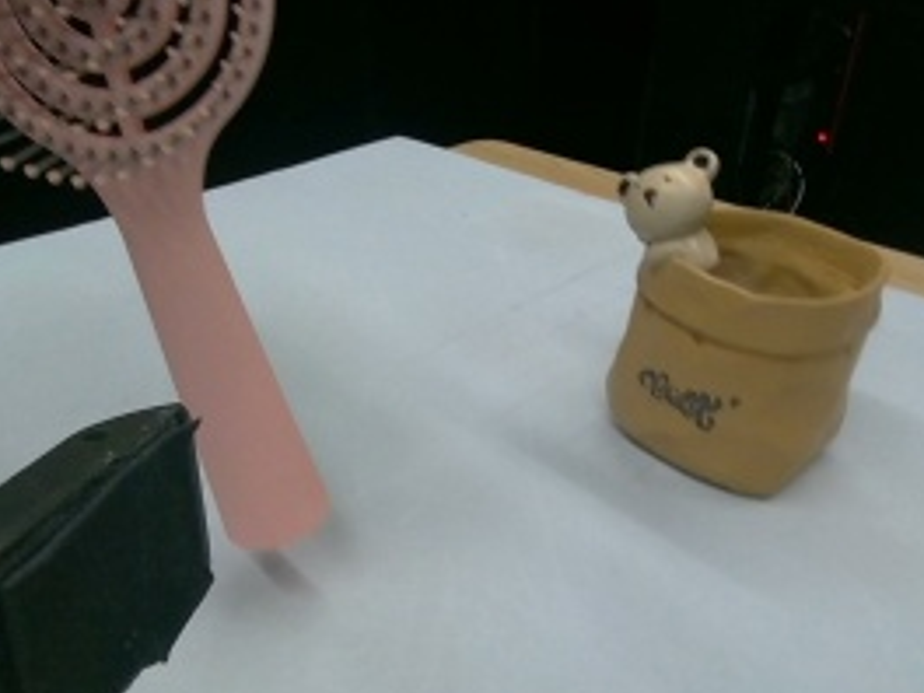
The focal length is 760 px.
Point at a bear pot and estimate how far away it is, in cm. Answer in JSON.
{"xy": [740, 348], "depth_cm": 23.4}
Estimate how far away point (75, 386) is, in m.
0.322
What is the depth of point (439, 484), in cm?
27.1
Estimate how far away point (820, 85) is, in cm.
183.0
